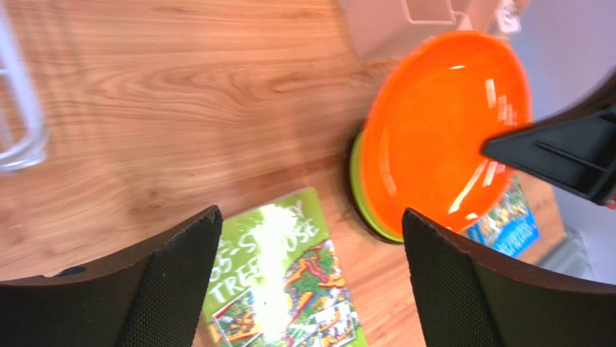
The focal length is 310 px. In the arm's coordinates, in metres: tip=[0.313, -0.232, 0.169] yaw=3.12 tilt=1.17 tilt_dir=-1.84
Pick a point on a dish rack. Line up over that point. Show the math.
Dish rack: at (22, 121)
Where the gripper would land: (234, 229)
Offset right in the image ≈ -0.154 m
Offset up in the image ≈ 0.073 m
Image right, in the arm's axes = (cos(yaw), sin(yaw)) = (cos(3.12), sin(3.12)) = (-1.000, 0.022)
Image up, in the arm's axes = (-sin(yaw), cos(yaw)) = (-0.022, -1.000)
Move = offset right × image right + offset up × image up = -0.154 × (-1.000, 0.022) + 0.073 × (-0.022, -1.000) = (0.152, -0.076) m
Goal = tip + move = (0.313, -0.232) + (0.152, -0.076) = (0.465, -0.308) m
Length of the move = √(0.152² + (-0.076)²) = 0.170 m
Lined up before the move (within 0.02 m)? 0.170 ≥ 0.02, so no
